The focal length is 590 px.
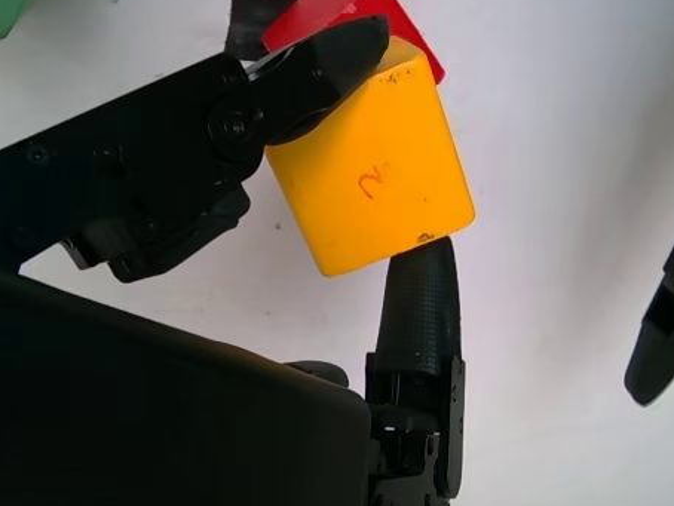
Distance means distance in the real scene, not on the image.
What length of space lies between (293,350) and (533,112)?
19.1 cm

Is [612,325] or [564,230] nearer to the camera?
[564,230]

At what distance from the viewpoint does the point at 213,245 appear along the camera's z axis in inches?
11.76

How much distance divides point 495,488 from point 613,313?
19.5cm

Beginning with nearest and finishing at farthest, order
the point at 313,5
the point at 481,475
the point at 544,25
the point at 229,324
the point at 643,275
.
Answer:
the point at 313,5 < the point at 544,25 < the point at 229,324 < the point at 643,275 < the point at 481,475

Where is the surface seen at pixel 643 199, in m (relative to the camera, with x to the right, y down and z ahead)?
(0.187, -0.033, 0.360)

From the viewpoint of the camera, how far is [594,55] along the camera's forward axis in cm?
29.6

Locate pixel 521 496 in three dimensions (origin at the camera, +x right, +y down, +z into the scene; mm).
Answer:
(165, 218, 525)

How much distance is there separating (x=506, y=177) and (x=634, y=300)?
0.16m

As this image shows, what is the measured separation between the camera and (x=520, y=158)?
12.58 inches

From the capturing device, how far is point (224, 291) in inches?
12.47

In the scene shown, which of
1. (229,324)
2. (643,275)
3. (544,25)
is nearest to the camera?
(544,25)

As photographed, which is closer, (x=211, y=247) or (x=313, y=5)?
(x=313, y=5)

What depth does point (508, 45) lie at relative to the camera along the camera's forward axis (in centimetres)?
28.1

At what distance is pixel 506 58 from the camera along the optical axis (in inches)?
11.21

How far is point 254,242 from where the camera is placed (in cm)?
30.4

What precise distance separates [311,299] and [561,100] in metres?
0.17

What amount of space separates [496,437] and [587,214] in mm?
201

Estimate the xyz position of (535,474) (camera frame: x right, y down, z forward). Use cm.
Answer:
(17.2, 19.2, 51.0)

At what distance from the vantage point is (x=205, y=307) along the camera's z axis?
31.9 centimetres

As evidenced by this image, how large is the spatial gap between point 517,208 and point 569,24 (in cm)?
10.1

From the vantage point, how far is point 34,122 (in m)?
0.24

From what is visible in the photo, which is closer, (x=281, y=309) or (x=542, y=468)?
(x=281, y=309)
